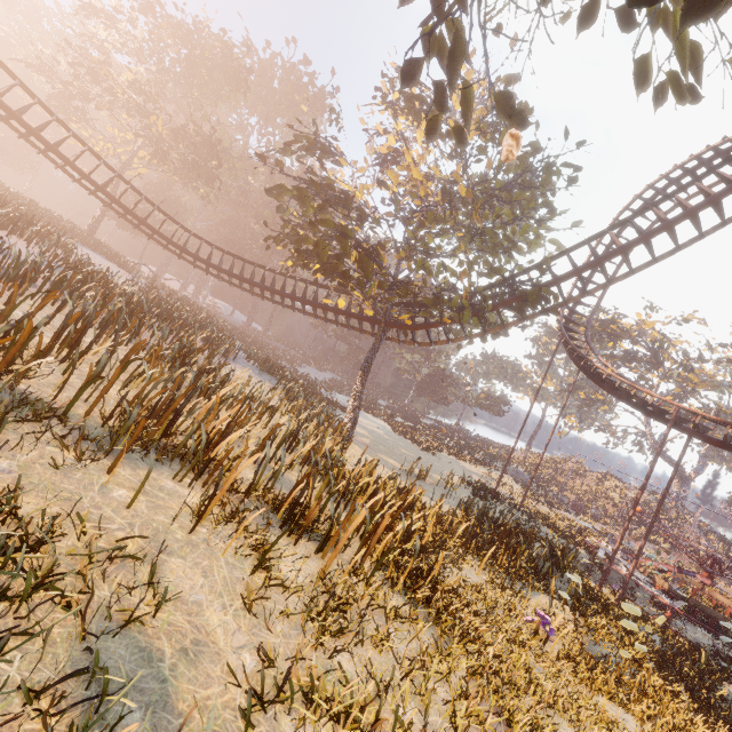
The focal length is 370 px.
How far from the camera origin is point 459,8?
3652mm

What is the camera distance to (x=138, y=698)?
8.52 ft

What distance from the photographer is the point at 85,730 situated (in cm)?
206

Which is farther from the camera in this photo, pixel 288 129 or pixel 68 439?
pixel 288 129

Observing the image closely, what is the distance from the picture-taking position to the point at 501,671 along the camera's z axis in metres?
6.35

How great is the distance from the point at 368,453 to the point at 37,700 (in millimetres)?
19775

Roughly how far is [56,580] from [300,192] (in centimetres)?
1586

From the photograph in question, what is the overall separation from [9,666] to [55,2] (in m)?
90.3

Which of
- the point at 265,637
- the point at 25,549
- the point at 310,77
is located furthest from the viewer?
the point at 310,77

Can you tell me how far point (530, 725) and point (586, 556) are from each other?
69.8 ft

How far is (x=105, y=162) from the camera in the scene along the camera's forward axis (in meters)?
21.4

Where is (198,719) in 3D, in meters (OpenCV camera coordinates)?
(-1.24, 2.61, 2.70)

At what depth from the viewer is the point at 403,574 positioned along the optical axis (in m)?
7.16

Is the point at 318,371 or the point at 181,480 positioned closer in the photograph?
the point at 181,480

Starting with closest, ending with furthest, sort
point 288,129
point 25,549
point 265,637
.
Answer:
point 25,549 → point 265,637 → point 288,129

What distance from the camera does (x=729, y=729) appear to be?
11.5 meters

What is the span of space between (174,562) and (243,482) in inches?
115

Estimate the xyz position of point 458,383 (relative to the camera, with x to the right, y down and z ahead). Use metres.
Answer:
(19.92, 3.84, 79.19)

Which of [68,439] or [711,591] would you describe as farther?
[711,591]

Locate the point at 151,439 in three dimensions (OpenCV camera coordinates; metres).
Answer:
(-3.46, 1.19, 5.91)

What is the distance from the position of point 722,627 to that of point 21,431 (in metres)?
31.5

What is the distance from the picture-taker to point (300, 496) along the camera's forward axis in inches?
252

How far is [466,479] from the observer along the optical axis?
1092 inches
